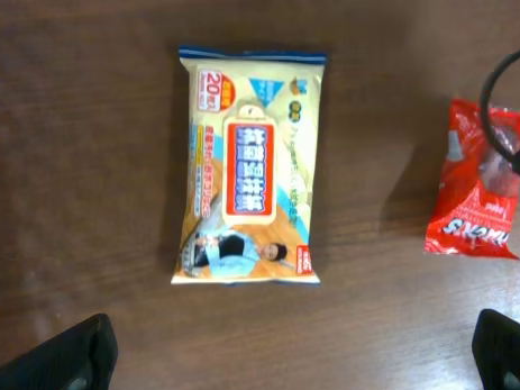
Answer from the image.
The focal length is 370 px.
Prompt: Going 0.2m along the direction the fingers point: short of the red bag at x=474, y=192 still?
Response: yes

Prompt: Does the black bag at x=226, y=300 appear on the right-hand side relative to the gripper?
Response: not in view

